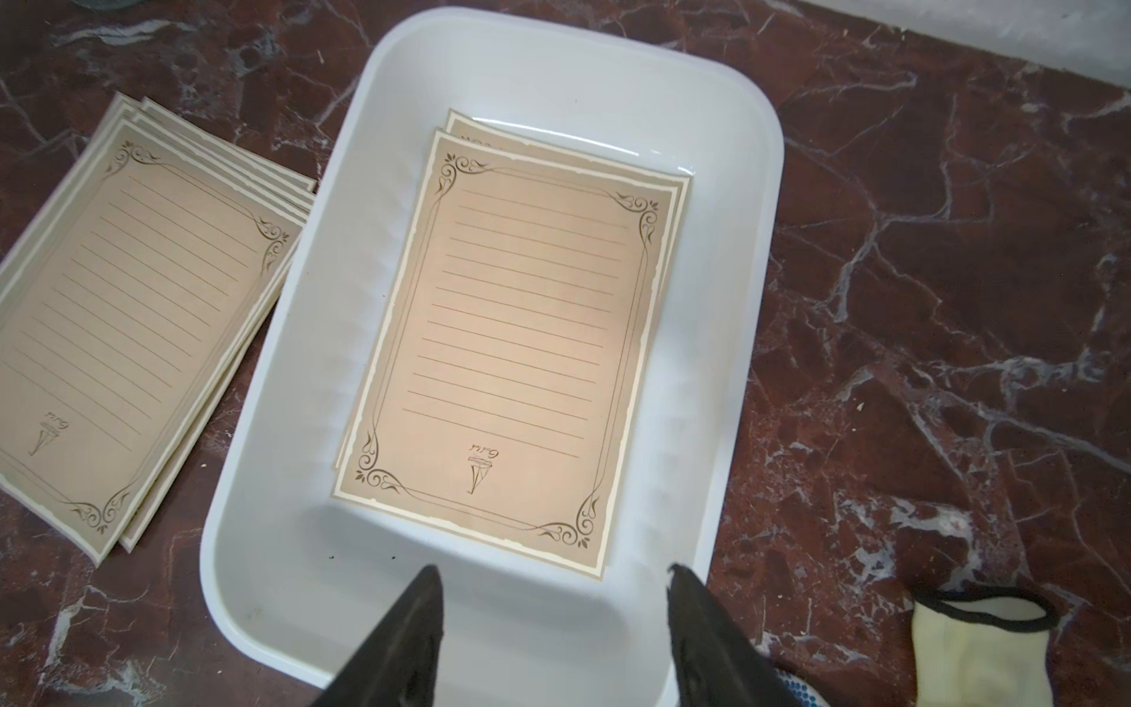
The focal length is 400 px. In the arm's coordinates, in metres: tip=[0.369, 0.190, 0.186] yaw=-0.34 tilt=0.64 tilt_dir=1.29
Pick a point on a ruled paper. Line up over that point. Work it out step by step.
Ruled paper: at (485, 445)
Going straight down, the gripper lands at: (565, 487)
Error right in the picture: about -0.055 m
Error up in the picture: about 0.024 m
Picture right, in the arm's axes = (cos(yaw), sin(yaw)) = (cos(-0.34), sin(-0.34)) = (0.943, -0.333)
Picture up, in the arm's axes = (-sin(yaw), cos(yaw)) = (0.333, 0.943)
Move = error right * picture right + error up * picture up = -0.055 * (0.943, -0.333) + 0.024 * (0.333, 0.943) = (-0.044, 0.041) m
Goal = tip + move = (0.369, 0.190) + (-0.044, 0.041) = (0.325, 0.231) m
Distance to move = sqrt((-0.044)^2 + 0.041^2) = 0.060 m
Already lined up (within 0.02 m)? 0.060 >= 0.02, so no
